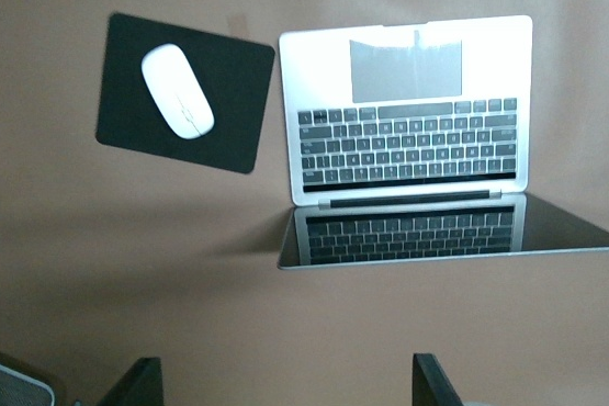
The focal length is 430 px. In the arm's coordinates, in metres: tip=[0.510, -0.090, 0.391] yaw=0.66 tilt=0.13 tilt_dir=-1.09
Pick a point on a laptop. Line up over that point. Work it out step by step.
Laptop: pixel (408, 116)
Spot straight below the gripper: (315, 187)
Error right in the image ≈ 0.117 m
Error up in the image ≈ 0.086 m
Image right, in the arm's axes = (cos(yaw), sin(yaw)) = (cos(0.66), sin(0.66)) = (0.790, 0.613)
Image up, in the arm's axes = (-sin(yaw), cos(yaw)) = (-0.613, 0.790)
Move = error right × image right + error up × image up = 0.117 × (0.790, 0.613) + 0.086 × (-0.613, 0.790) = (0.040, 0.140) m
New position = tip + move = (0.510, -0.090) + (0.040, 0.140) = (0.550, 0.050) m
Distance to move = √(0.040² + 0.140²) = 0.146 m
Already lined up (within 0.02 m)? 0.146 ≥ 0.02, so no
